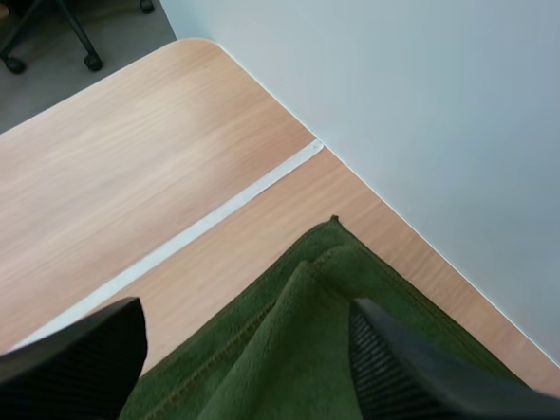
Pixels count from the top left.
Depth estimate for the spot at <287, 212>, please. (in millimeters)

That's 288 mm.

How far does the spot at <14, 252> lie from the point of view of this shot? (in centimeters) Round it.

It's 30 cm away.

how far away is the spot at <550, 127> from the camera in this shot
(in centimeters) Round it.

It's roughly 13 cm from the lens.

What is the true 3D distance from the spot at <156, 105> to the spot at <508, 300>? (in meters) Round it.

About 0.34 m apart.

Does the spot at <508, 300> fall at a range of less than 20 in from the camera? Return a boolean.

true

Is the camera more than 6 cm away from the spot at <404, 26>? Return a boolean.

true

